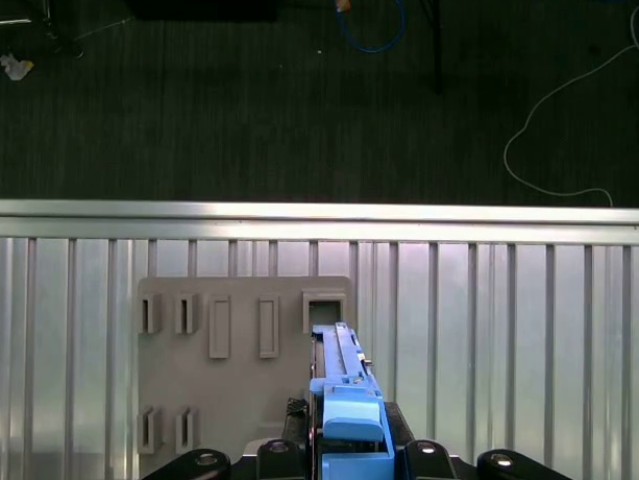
Question: Quick one: the surface at (333, 452) or the surface at (483, 242), which is farther out from the camera? Use a full sentence.
Answer: Depth comparison of the surface at (483, 242) and the surface at (333, 452): the farther is the surface at (483, 242).

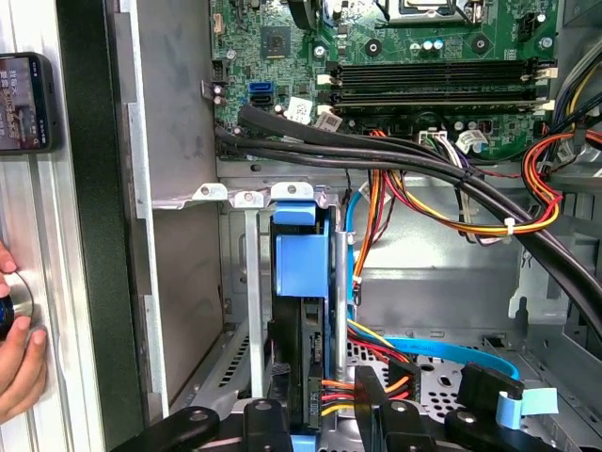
Question: Quick one: the disk at (303, 282) or the surface at (523, 136), which is farther out from the camera? Use a full sentence.
Answer: Depth comparison of the surface at (523, 136) and the disk at (303, 282): the farther is the surface at (523, 136).

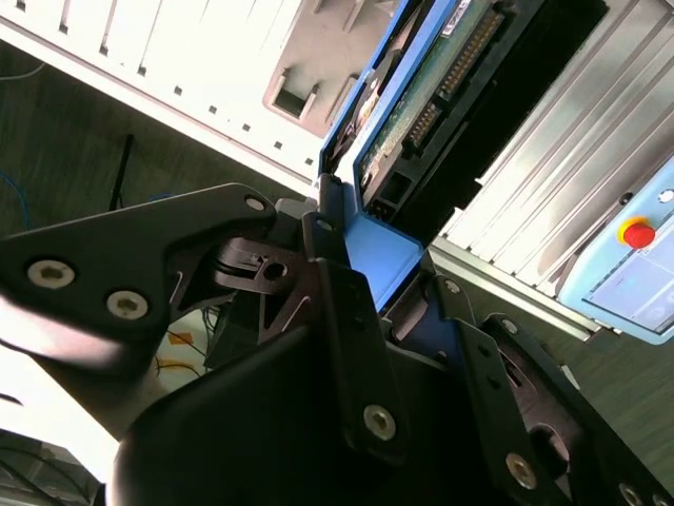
Question: Quick one: the surface at (595, 477) or the red button at (638, 232), which is farther out from the camera? Use a full sentence.
Answer: Depth comparison of the red button at (638, 232) and the surface at (595, 477): the farther is the red button at (638, 232).

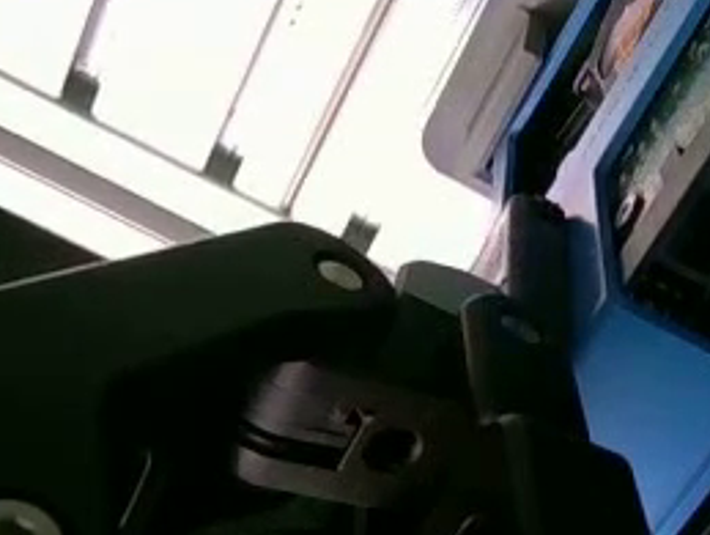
Question: Quick one: the surface at (483, 12) or the blue rail at (689, 415), which is farther out from the camera? Use a full sentence.
Answer: Depth comparison of the blue rail at (689, 415) and the surface at (483, 12): the farther is the surface at (483, 12).

